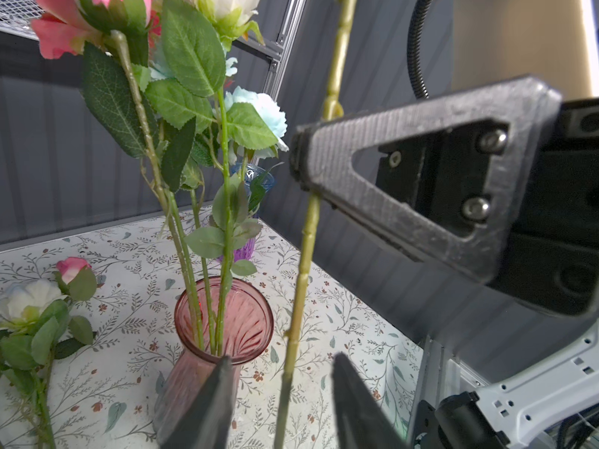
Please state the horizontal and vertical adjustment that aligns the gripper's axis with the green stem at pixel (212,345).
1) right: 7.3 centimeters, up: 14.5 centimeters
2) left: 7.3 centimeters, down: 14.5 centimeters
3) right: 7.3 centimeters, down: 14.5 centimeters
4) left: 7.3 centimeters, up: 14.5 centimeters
2
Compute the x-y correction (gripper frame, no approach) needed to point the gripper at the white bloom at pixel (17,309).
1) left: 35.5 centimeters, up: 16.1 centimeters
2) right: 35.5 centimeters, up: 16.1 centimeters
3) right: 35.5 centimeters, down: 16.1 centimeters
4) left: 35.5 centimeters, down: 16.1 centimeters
4
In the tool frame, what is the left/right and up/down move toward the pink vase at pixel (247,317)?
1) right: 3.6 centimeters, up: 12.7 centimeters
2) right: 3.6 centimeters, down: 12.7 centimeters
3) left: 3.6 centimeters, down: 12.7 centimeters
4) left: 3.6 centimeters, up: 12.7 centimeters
3
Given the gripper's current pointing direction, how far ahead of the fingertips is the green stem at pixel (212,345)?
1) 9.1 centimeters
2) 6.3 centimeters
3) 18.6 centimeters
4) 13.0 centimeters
4
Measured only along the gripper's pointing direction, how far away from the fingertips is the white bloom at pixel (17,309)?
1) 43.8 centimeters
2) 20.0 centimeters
2
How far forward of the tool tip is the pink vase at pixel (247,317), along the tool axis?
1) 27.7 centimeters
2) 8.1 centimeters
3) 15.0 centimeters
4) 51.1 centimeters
3
